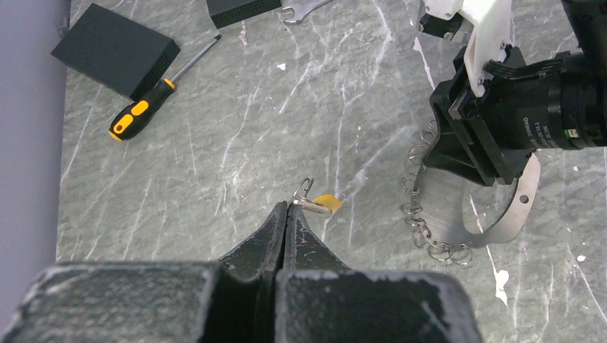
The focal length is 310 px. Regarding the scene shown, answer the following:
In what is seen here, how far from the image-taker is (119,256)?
37.2cm

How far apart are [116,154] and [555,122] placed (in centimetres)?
46.4

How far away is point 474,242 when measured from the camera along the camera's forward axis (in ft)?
1.06

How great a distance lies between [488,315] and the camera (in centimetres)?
30.5

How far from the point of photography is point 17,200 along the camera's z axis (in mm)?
378

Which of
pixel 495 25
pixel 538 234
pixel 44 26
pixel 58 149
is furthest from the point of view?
pixel 44 26

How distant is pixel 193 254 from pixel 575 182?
1.412ft

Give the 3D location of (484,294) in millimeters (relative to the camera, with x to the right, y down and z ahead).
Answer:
(185, 123, 311)

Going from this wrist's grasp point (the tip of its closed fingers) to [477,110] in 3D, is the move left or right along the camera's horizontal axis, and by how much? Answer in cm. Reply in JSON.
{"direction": "right", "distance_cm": 12.6}

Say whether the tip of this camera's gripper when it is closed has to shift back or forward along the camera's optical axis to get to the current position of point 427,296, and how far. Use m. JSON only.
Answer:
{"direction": "back", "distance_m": 0.117}

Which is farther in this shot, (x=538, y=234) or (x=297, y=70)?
(x=297, y=70)

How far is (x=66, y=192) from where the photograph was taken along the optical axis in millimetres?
406

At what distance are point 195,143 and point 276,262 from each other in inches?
13.80

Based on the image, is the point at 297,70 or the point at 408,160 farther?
the point at 297,70

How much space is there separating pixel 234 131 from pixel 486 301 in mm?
340

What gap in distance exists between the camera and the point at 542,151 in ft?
1.12

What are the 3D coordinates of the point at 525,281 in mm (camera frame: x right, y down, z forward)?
(225, 109, 309)

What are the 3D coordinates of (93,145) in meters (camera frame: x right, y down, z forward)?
(-0.287, -0.039, 0.419)

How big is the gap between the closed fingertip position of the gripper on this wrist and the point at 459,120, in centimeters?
15.3

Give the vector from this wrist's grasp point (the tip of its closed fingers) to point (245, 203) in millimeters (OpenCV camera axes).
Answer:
(-62, 18, 220)

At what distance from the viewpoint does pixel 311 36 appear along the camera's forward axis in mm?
420

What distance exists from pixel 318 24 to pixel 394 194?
0.26 m

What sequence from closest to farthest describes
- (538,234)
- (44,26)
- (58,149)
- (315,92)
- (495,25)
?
(495,25)
(538,234)
(315,92)
(58,149)
(44,26)

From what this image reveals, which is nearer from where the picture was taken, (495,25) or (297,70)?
(495,25)

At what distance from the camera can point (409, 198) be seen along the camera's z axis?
0.35 meters

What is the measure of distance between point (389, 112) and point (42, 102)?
48.8cm

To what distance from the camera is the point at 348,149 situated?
37.0cm
